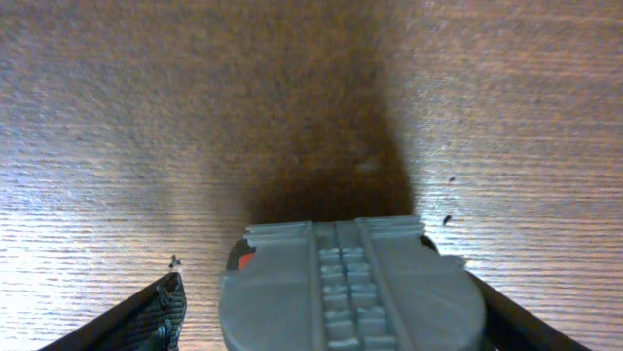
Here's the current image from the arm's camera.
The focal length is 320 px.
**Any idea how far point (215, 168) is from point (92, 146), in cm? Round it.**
4 cm

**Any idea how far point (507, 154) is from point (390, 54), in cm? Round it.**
5 cm

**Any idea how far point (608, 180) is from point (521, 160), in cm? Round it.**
3 cm

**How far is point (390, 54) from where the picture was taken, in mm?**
92 mm

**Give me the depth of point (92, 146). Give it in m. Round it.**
0.10 m

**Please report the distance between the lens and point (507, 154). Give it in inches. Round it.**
4 in

